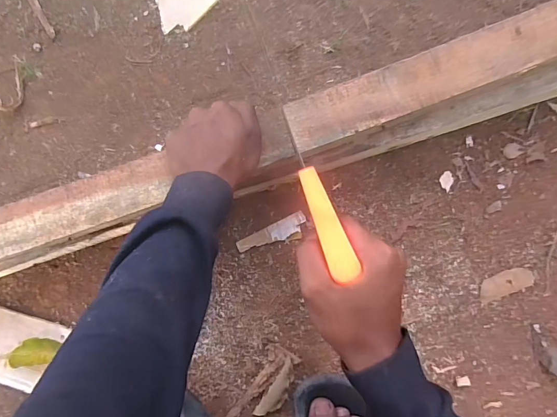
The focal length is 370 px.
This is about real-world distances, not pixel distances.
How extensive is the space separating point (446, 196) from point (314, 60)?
248 millimetres

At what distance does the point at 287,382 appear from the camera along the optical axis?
47.4cm

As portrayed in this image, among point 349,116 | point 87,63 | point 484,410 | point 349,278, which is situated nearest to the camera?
point 349,278

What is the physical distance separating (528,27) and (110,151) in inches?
20.72

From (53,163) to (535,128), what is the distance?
2.134 ft

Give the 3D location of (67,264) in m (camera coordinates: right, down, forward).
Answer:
(-0.301, 0.080, 0.515)

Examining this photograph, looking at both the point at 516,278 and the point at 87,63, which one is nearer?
the point at 516,278

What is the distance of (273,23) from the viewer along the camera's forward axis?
0.52 meters

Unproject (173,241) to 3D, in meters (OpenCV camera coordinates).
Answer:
(-0.088, 0.027, 0.309)

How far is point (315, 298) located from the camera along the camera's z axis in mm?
282

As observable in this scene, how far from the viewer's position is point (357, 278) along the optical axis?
10.94 inches

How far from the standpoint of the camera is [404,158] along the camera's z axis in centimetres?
49.8

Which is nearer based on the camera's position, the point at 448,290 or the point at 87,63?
the point at 448,290

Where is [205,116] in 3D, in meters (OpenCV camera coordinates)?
(-0.076, -0.095, 0.381)

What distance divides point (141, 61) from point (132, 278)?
0.37 metres

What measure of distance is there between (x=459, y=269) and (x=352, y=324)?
10.37 inches

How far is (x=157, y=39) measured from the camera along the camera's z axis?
526mm

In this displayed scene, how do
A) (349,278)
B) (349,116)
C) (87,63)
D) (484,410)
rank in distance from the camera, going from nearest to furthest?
1. (349,278)
2. (349,116)
3. (484,410)
4. (87,63)

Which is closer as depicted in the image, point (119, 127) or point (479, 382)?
point (479, 382)

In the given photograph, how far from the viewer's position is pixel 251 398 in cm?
48.5

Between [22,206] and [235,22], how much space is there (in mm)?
367

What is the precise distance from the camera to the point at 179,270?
0.989 feet

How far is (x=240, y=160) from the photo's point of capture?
37.8cm
